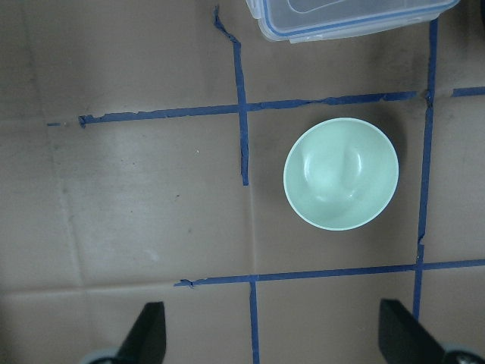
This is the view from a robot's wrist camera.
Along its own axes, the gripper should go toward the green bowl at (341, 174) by 12 cm right and 4 cm up.
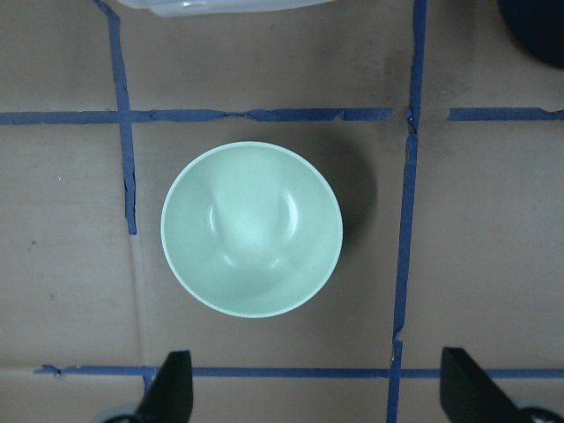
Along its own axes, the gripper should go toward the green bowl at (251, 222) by 4 cm left and 3 cm up.
